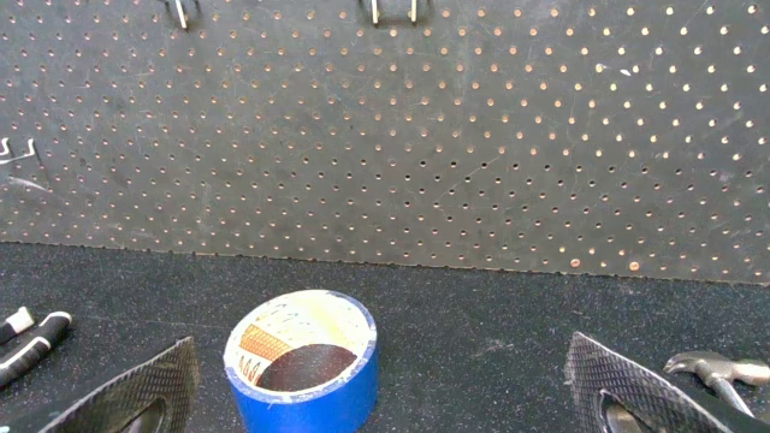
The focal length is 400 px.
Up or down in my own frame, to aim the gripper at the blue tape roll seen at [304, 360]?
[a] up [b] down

b

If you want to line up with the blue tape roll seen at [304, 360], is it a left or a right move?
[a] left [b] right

a

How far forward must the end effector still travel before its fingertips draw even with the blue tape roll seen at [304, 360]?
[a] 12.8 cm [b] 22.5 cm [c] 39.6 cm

a

